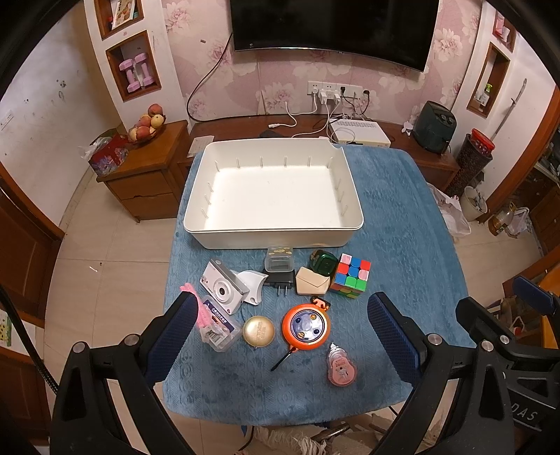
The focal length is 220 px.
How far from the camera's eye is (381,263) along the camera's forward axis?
404 mm

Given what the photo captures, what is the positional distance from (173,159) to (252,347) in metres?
0.960

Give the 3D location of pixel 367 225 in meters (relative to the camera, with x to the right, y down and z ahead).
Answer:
(0.194, -0.020, 0.448)

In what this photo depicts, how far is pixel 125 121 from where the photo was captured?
94.1cm

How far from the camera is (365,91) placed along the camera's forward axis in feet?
3.329

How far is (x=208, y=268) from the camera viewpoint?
14.50 inches

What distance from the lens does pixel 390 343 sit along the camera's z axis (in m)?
0.082

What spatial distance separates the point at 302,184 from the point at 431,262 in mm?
358

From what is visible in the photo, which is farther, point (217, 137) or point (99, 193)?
point (99, 193)

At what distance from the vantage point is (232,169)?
1.711ft

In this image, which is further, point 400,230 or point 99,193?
point 99,193

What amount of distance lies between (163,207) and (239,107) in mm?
755

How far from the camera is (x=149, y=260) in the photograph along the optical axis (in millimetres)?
1117

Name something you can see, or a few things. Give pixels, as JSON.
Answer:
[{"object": "empty white bin", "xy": [209, 224]}]

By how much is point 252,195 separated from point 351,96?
3.484 feet

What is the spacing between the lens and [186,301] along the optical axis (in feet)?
0.323

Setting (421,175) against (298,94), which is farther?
(298,94)

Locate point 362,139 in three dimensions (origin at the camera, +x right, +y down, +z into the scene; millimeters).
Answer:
(433, -502, 992)
